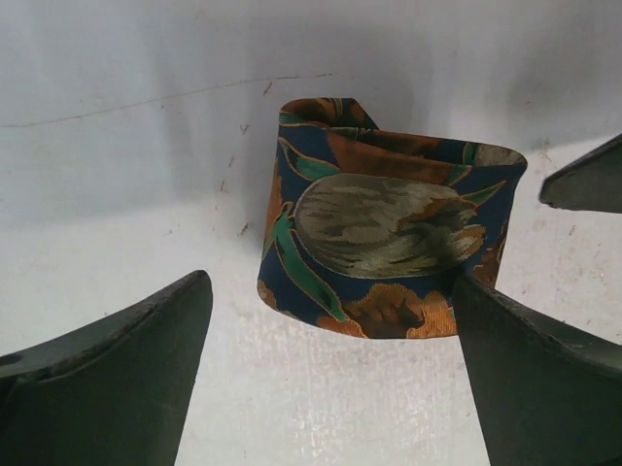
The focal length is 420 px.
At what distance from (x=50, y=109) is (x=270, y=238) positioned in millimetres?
103

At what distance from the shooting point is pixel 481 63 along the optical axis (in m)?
0.187

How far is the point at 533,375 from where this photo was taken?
8.5 centimetres

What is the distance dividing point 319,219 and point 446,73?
104mm

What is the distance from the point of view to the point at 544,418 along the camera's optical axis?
81mm

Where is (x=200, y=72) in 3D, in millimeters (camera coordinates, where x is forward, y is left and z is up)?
(172, 45, 65)

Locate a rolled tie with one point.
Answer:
[377, 233]

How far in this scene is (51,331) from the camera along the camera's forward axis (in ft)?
0.637

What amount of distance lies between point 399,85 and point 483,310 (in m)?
0.112

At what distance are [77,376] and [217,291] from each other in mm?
125

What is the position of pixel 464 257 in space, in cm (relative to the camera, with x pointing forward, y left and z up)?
(13.6, -5.1, -0.8)

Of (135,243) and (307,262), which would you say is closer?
(307,262)

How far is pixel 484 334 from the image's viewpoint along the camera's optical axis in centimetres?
11.3

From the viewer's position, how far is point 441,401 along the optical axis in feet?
0.786

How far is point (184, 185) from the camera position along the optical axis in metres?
0.184

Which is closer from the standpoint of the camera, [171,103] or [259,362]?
[171,103]

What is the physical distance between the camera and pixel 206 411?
0.715 ft

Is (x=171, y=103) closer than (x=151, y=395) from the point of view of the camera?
No
